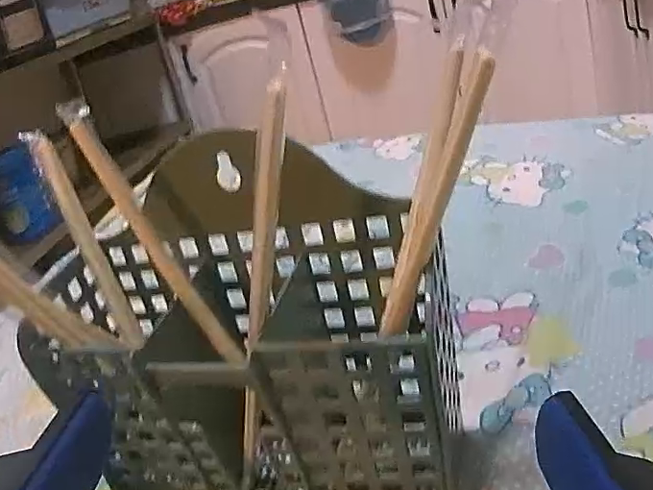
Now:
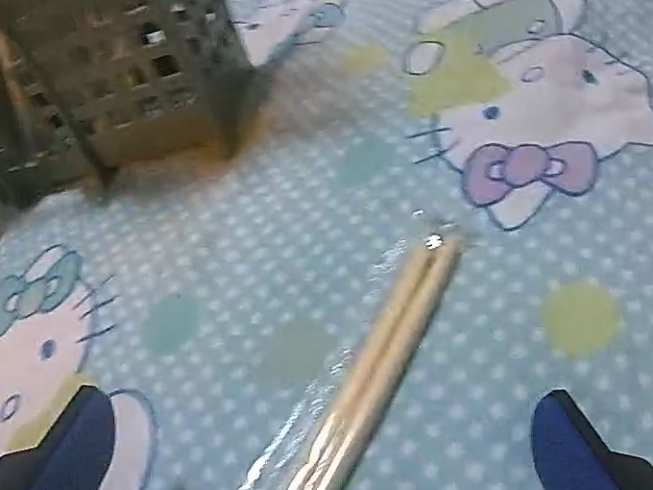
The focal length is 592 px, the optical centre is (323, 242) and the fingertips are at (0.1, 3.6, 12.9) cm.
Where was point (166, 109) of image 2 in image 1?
out of view
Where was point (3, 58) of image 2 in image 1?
[248, 410]
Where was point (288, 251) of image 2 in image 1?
out of view
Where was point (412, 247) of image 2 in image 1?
out of view
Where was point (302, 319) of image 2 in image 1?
out of view
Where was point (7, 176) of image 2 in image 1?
out of view
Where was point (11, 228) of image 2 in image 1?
out of view
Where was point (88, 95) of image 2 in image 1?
[336, 469]
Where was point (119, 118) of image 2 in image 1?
out of view
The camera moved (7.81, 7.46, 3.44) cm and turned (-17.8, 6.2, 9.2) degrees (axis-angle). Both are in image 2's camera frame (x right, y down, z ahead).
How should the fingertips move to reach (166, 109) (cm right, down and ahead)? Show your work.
Match in image 1: out of view, so can't triangulate
Depth by eye ≈ 21.3 cm
Right of the camera ≈ -5.9 cm
Down from the camera ≈ -5.0 cm
From the fingertips = (right, down, depth) − fingertips = (-5.9, -5.0, 21.3) − (0.1, 3.6, 12.9) = (-6.0, -8.6, 8.4) cm
Between the fingers? no
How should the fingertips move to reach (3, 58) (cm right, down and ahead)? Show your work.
Match in image 1: (248, 410)
Lens distortion: too large to triangulate
Depth by eye ≈ 19.7 cm
Right of the camera ≈ -12.4 cm
Down from the camera ≈ -7.1 cm
From the fingertips = (right, down, depth) − fingertips = (-12.4, -7.1, 19.7) − (0.1, 3.6, 12.9) = (-12.5, -10.7, 6.8) cm
Between the fingers? no
